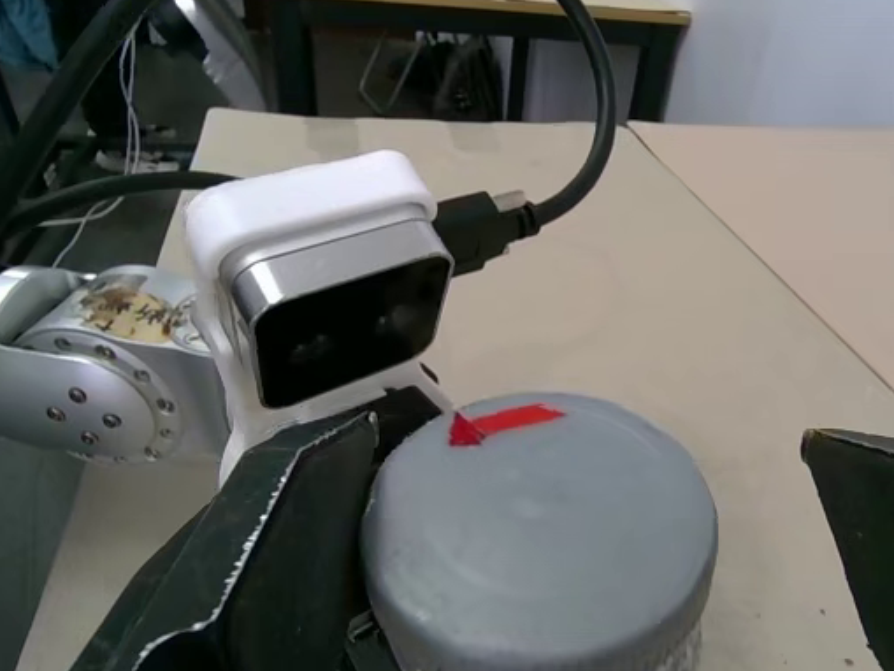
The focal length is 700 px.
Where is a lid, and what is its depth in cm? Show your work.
Pixel: (540, 527)
Edge pixels: (362, 545), (715, 545)
Size in pixels = 715 - 362 = 353 px
Real size ≈ 4.5 cm
Depth = focal length · real size / size in pixels = 700 · 4.5 / 353 = 8.9 cm
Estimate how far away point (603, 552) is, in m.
0.09
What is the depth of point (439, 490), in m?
0.09
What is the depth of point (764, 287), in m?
0.47
